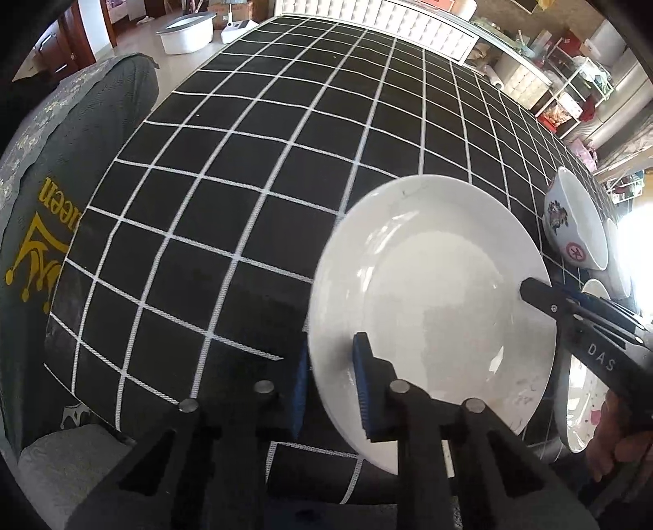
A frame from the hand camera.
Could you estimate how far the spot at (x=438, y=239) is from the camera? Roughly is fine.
The camera depth at the spot at (x=438, y=239) is 0.16 metres.
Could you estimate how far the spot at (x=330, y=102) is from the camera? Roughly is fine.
The camera depth at the spot at (x=330, y=102) is 0.19 metres.
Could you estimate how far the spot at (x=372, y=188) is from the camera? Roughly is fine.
The camera depth at the spot at (x=372, y=188) is 0.17 metres.
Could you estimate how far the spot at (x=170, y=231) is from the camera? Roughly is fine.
The camera depth at the spot at (x=170, y=231) is 0.14 metres.
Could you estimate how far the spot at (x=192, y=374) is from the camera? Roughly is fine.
The camera depth at the spot at (x=192, y=374) is 0.12 metres.
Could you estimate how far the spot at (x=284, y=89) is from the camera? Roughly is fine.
The camera depth at the spot at (x=284, y=89) is 0.19 metres.
